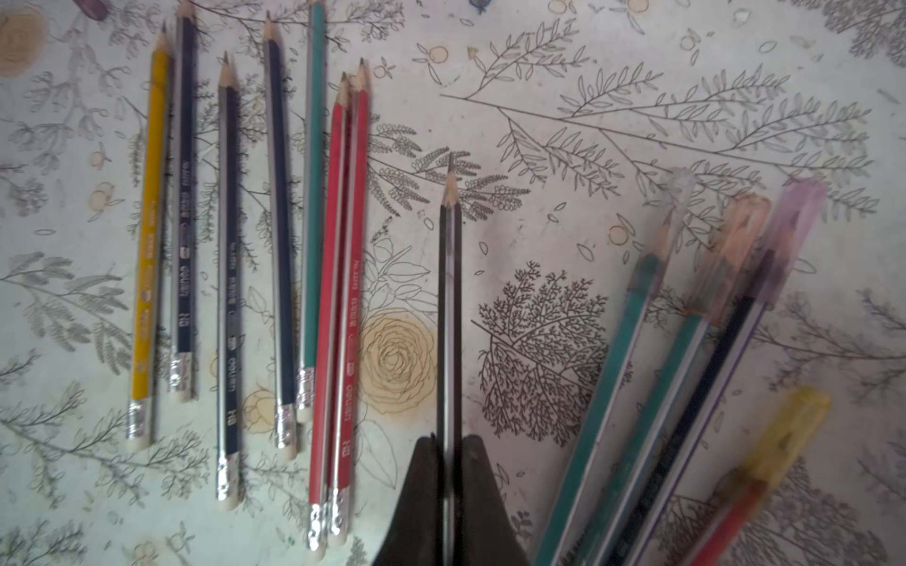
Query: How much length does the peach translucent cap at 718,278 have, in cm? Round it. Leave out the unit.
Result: 5
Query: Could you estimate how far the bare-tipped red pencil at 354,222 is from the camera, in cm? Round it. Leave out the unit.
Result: 13
